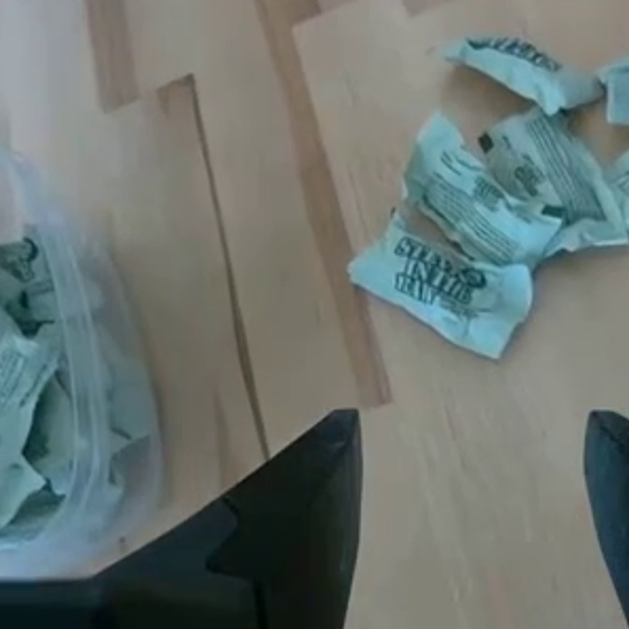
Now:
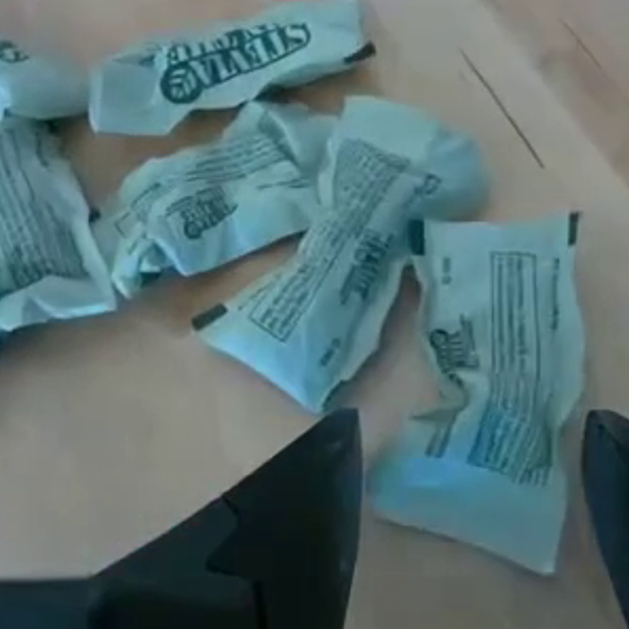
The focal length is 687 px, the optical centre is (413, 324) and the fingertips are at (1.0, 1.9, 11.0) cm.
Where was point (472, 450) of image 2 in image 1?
out of view
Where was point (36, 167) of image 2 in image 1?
[567, 142]
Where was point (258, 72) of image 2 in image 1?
out of view
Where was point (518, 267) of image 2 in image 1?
out of view
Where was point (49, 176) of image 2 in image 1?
[574, 149]
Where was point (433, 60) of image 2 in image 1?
out of view
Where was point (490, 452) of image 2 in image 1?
out of view
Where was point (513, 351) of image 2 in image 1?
out of view
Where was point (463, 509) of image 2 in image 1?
out of view
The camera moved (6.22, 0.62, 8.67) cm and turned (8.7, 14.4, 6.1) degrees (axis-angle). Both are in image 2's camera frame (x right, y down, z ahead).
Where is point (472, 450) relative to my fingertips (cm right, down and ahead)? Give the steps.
Same point in image 1: out of view, so can't triangulate
Depth ≈ 10.2 cm
Right of the camera = (x - centre x) · depth / focal length = (472 - 413) · 10.2 / 687 = 0.9 cm
Down from the camera = (y - centre y) · depth / focal length = (450 - 324) · 10.2 / 687 = 1.9 cm
From the fingertips = (right, down, depth) - fingertips = (0.9, 1.9, 10.2) - (1.0, 1.9, 11.0) = (-0.1, 0.0, -0.8) cm
Between the fingers? yes
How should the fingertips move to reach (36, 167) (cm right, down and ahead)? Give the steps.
Same point in image 1: (567, 142)
Lens distortion: small
Without the rotation = (567, 142) rotated by (-8.7, -14.4, -6.1) degrees = (376, 247)
Parallax in x = 376 - 36 = 340 px
Pixels from centre = 376 - 413 = -37 px
Depth = (focal length · move right - pixels from centre · move ahead) / parallax = (687 · 6.22 - (-37) · 8.67) / 340 = (4273.14 - (-320.79)) / 340 = 4593.93 / 340 = 13.5 cm
Right of the camera = (x - centre x) · depth / focal length = (36 - 413) · 13.5 / 687 = -7.4 cm
Down from the camera = (y - centre y) · depth / focal length = (167 - 324) · 13.5 / 687 = -3.1 cm
From the fingertips = (right, down, depth) - fingertips = (-7.4, -3.1, 13.5) - (1.0, 1.9, 11.0) = (-8.4, -5.0, 2.5) cm
Between the fingers? no
